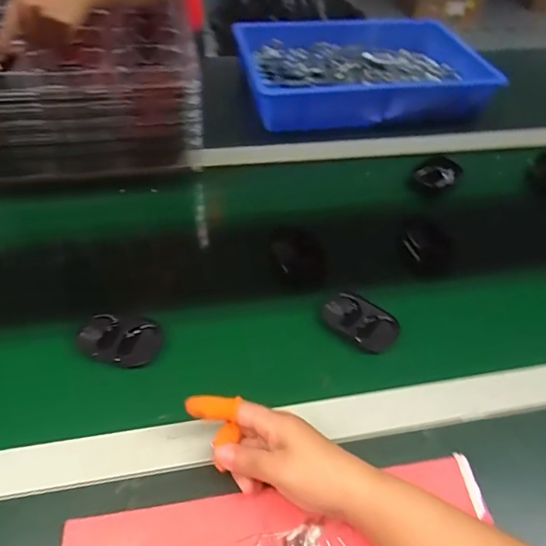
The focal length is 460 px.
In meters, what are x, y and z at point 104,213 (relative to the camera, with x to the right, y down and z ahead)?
(-0.275, -0.097, 0.756)

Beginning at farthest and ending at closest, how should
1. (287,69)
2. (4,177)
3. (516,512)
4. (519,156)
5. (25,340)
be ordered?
(287,69)
(519,156)
(4,177)
(25,340)
(516,512)

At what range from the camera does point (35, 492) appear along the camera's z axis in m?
0.39

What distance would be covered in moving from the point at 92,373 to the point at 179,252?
25.6 centimetres

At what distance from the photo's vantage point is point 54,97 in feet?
1.91

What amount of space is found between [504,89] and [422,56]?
0.20 m

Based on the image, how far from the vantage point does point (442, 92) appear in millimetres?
771

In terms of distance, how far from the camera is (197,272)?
0.81 m

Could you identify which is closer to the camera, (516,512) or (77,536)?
(77,536)

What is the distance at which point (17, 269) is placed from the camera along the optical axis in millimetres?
738

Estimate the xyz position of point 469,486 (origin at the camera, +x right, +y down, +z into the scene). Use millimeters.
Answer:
(173, 188, 408)

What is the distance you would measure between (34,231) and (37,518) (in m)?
0.47

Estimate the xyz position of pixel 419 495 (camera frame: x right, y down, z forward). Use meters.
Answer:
(0.110, 0.167, 0.348)

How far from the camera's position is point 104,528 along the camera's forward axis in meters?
0.37

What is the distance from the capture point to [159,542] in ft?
1.19

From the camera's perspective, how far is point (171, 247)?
79.4cm

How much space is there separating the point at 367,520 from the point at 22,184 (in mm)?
639

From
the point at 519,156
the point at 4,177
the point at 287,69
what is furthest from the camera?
the point at 287,69

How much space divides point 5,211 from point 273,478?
58.3cm

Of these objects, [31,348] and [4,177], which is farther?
[4,177]

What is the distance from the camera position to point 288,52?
0.92 metres

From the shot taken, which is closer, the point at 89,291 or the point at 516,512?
the point at 516,512
